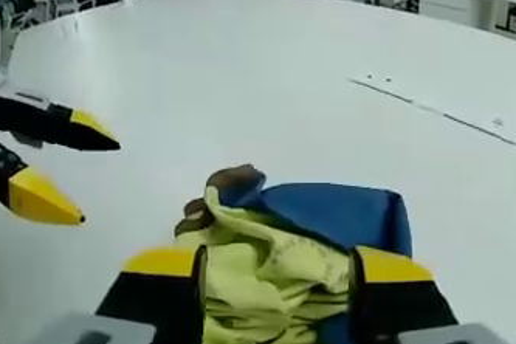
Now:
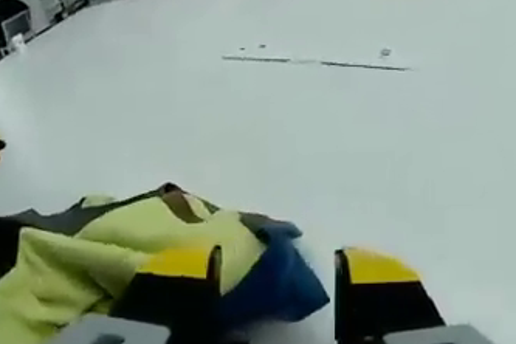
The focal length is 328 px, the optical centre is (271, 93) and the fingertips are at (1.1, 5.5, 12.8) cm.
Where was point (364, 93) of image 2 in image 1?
[470, 154]
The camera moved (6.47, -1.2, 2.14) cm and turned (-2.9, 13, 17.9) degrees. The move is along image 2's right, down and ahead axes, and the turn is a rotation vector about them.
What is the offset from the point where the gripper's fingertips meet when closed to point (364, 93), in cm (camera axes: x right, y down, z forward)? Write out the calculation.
In image 1: (470, 154)
Lens distortion: too large to triangulate
Estimated depth ≈ 35.7 cm
Right of the camera ≈ 10.5 cm
Down from the camera ≈ 0.0 cm
From the fingertips = (right, down, depth) - fingertips = (10.5, 0.0, 35.7) - (1.1, 5.5, 12.8) = (9.4, -5.5, 22.9) cm
Would closing now pinch that exact spot? no
